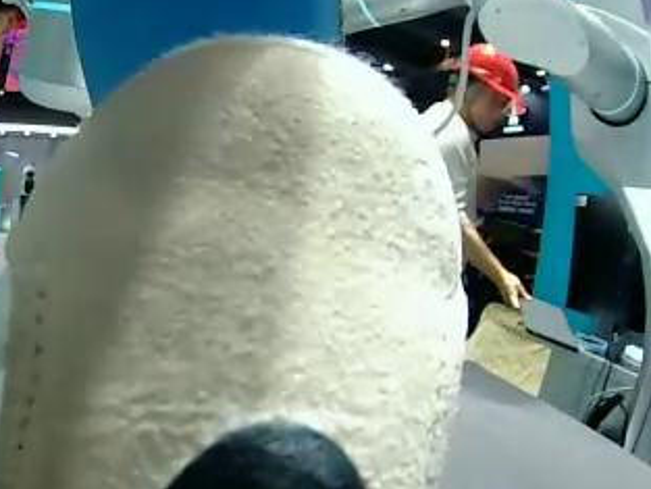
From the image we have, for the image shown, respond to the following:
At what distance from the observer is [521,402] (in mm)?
359

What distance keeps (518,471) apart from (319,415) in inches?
9.03

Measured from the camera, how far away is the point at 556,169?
2.32 metres

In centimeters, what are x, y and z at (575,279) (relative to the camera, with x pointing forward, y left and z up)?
(132.7, -86.3, -7.3)

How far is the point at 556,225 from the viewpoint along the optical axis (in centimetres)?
226.3

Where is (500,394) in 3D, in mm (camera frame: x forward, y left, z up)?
(372, -170, -127)

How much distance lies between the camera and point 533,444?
259mm

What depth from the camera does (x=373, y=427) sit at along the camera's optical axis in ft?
0.16

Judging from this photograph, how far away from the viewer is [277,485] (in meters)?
0.04

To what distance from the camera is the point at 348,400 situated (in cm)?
4.8

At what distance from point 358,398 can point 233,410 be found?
0.01 m

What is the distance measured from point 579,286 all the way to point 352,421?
150.7 cm

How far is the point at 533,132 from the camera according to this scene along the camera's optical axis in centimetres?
361.6

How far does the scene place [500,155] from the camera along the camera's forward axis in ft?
13.66

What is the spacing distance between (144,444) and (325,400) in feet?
0.07

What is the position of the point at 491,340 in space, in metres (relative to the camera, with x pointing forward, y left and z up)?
(2.242, -0.926, -0.466)
